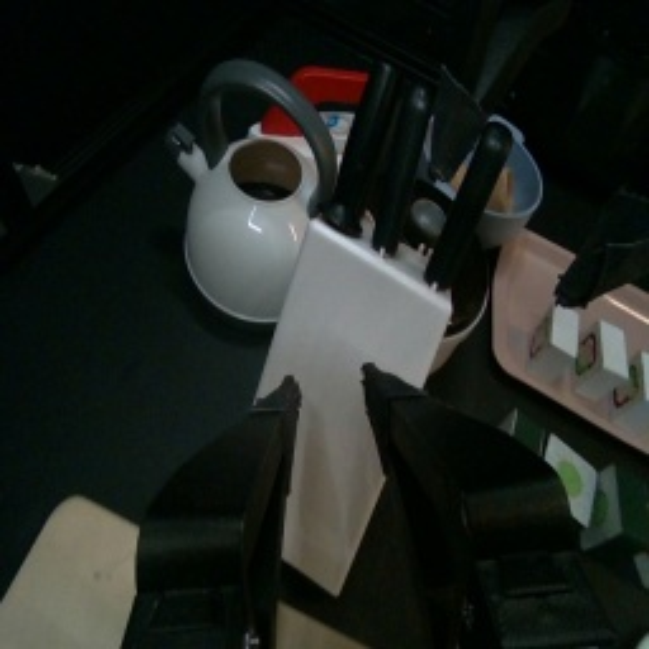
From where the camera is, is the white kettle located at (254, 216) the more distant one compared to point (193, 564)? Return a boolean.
true
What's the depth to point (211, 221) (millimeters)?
284 millimetres
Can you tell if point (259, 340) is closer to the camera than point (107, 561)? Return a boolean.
false
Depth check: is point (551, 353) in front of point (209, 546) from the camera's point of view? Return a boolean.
false
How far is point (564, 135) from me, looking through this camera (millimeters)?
459 millimetres
